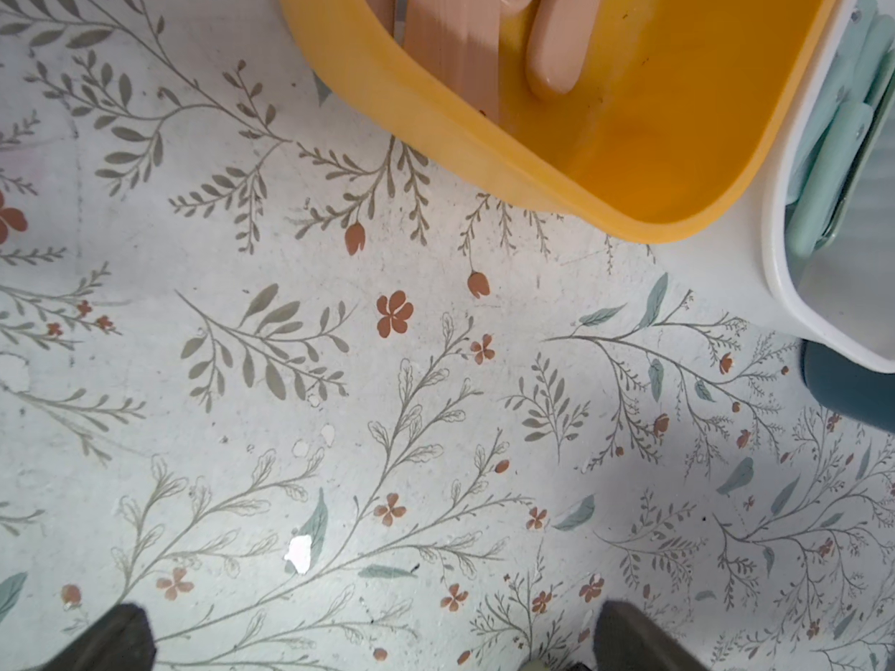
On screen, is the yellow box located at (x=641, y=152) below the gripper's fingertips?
no
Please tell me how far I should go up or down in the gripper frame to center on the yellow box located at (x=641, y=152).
up 0.071 m
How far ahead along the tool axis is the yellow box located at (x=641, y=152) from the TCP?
0.125 m
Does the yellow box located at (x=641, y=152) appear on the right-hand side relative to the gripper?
yes
